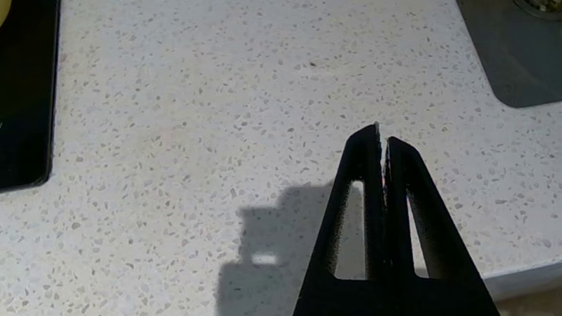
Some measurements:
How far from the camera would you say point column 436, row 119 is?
0.29 meters

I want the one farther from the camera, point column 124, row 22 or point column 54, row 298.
point column 124, row 22

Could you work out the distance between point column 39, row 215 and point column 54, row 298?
0.05 meters

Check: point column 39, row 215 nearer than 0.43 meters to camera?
yes

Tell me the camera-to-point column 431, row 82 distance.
0.30 meters

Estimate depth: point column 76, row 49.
0.34 meters

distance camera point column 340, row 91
0.31 meters

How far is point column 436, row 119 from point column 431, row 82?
0.03 meters

